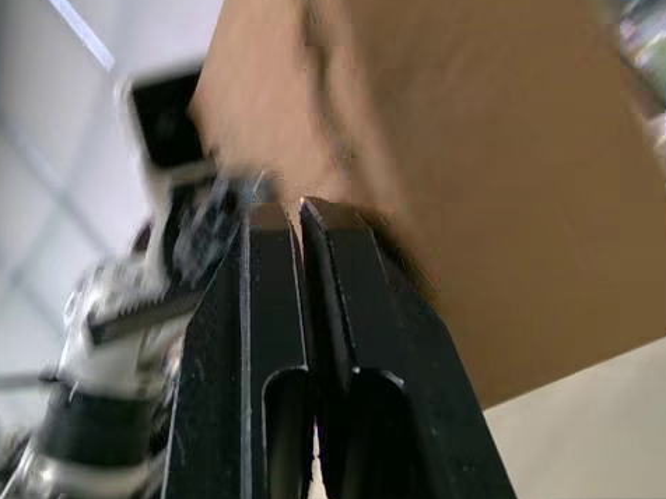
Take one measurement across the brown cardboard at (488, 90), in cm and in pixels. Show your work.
Real size ≈ 7.1 cm
Endpoints: (277, 176), (607, 43)
Apparent size = √((607 - 277)² + (176 - 43)²) = 356 px
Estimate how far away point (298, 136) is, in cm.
11.0
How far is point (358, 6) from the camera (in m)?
0.094
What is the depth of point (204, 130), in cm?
22.2
